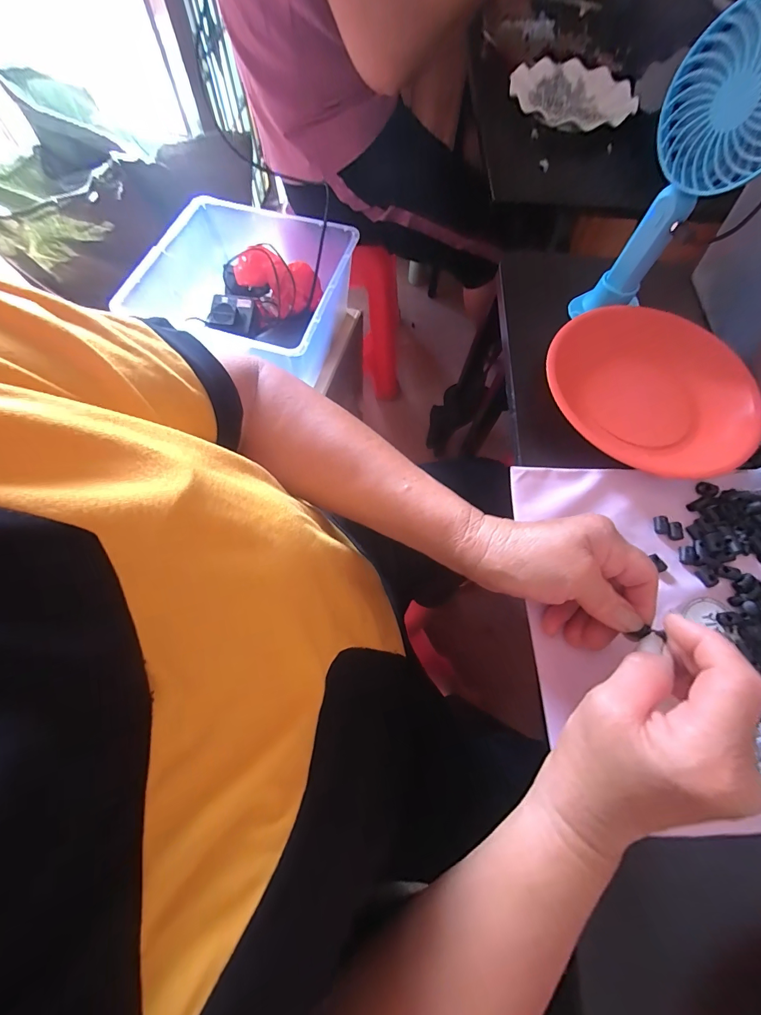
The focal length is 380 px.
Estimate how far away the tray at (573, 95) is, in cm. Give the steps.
Opposite edges: (509, 88), (638, 102)
Actual size ≈ 19.9 cm
Size in the image = sqrt((638 - 509)^2 + (102 - 88)^2) = 130 px
Depth = focal length * actual size / size in the image = 380 * 19.9 / 130 = 58.2 cm
